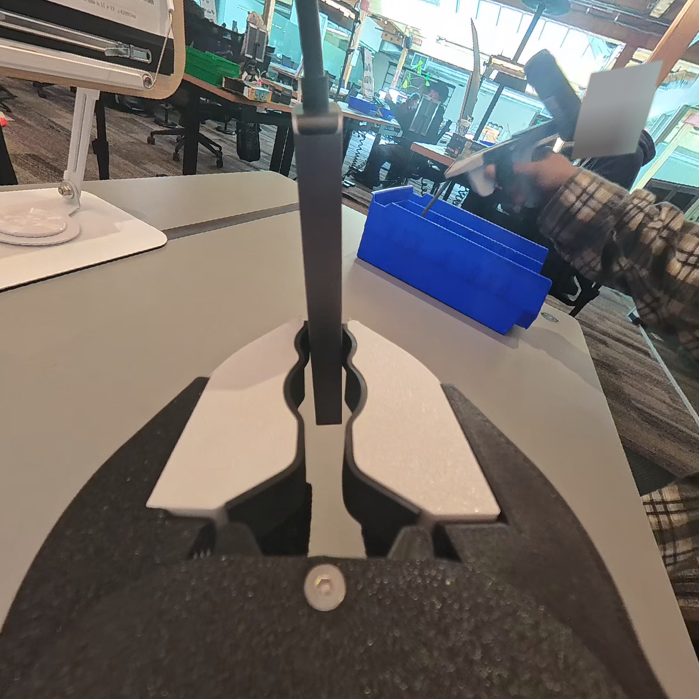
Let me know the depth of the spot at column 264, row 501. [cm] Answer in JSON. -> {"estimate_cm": 6.6}
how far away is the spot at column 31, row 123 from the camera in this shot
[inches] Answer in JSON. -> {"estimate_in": 96.6}
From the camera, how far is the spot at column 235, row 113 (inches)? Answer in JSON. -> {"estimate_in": 84.1}
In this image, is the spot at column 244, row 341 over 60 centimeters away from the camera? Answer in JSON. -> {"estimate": false}
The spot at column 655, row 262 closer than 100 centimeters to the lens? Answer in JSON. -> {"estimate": true}
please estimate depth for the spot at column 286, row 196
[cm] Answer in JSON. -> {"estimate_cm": 71.5}
